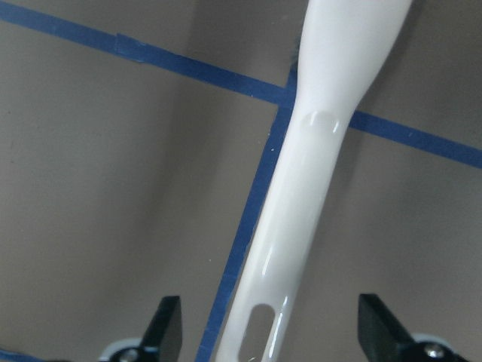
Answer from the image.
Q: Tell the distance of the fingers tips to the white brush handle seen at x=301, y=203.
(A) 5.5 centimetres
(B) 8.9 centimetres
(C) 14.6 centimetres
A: A
